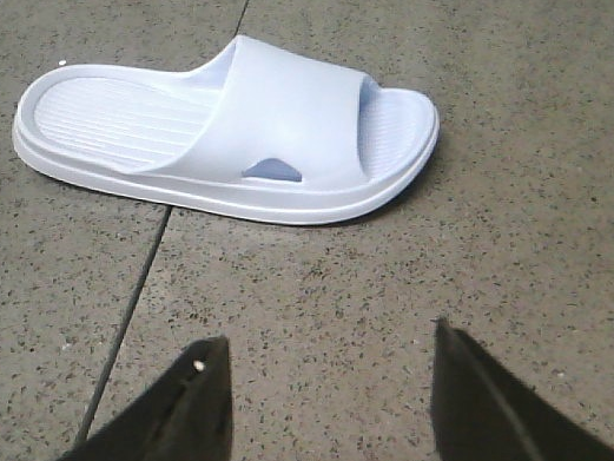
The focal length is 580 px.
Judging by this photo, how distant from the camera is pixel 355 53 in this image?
0.43 metres

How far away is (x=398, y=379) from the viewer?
0.26m

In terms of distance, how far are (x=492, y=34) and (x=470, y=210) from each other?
0.19 m

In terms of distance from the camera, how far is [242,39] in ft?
1.08

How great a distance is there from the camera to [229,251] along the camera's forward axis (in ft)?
1.01

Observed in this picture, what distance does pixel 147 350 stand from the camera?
0.27 m

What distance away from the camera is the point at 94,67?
1.168ft

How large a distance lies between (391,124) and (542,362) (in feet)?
0.50

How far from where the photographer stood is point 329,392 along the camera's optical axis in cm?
25.7

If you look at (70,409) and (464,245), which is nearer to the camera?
(70,409)

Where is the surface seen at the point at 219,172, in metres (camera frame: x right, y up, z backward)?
(-0.045, 0.030, -0.303)

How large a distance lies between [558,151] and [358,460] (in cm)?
23.3

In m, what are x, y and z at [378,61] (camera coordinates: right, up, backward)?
(0.053, 0.123, -0.422)

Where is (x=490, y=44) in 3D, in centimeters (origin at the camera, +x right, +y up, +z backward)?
(14.0, 14.2, -44.0)

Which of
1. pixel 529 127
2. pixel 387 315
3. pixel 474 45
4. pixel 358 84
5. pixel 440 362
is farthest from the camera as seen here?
pixel 474 45

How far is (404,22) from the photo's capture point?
45.8 cm

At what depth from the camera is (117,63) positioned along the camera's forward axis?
41.4cm

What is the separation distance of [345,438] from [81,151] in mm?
204

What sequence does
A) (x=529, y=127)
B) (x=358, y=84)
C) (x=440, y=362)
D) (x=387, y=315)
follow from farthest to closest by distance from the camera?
(x=529, y=127) → (x=358, y=84) → (x=387, y=315) → (x=440, y=362)

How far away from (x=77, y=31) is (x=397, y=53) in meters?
0.24

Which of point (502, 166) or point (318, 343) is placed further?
point (502, 166)

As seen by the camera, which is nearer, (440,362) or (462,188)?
(440,362)

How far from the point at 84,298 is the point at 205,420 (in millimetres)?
210
